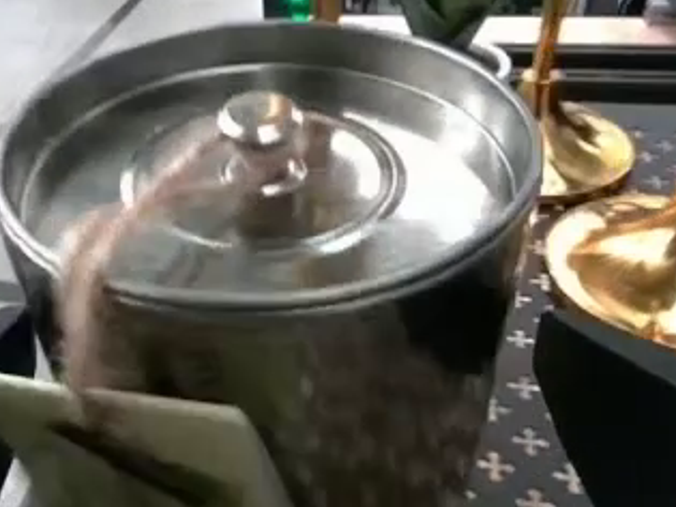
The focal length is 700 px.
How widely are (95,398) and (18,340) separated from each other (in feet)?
0.082

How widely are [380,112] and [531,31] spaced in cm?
59.5

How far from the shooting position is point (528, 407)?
0.164m

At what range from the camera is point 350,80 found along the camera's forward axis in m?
0.121

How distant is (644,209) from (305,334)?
0.154 meters

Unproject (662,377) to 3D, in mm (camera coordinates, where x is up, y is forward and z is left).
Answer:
(-14, 88, -37)

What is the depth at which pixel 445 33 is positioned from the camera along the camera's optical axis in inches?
17.41

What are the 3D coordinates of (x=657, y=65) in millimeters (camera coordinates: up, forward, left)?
(152, 599, -253)

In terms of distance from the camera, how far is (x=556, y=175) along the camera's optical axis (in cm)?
23.5

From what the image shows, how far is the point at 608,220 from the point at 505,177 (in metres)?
0.115

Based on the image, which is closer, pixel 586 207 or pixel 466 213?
pixel 466 213

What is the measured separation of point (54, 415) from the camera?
0.079 m

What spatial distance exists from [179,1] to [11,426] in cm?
332.0

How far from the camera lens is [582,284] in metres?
0.197

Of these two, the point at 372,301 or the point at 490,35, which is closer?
the point at 372,301

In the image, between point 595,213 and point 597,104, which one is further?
point 597,104

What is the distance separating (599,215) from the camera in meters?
0.210

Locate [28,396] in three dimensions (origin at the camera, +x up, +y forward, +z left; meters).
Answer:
(-0.017, 0.079, 0.037)

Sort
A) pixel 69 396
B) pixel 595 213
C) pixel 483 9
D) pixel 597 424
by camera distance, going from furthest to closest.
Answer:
pixel 483 9 → pixel 595 213 → pixel 597 424 → pixel 69 396

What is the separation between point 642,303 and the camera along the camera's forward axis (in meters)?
0.188

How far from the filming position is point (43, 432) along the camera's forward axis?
3.17 inches

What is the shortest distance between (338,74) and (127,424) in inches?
2.84

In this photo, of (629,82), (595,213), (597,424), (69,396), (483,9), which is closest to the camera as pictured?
(69,396)
